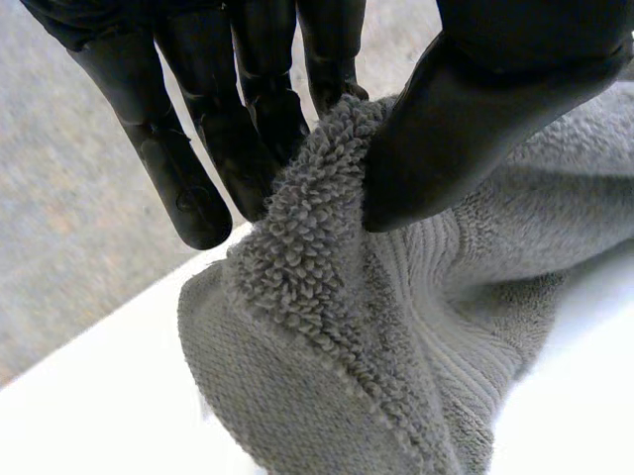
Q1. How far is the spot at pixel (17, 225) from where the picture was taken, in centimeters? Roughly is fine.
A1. 50 cm.

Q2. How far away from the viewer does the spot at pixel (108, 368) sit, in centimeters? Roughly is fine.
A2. 41 cm.

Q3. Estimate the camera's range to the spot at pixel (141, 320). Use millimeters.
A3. 491 mm.

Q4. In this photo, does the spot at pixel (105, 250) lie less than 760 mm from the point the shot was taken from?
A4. Yes.

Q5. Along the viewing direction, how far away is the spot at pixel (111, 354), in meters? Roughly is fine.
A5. 0.44 m.

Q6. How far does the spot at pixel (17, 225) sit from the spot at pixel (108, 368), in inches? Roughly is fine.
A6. 10 in.

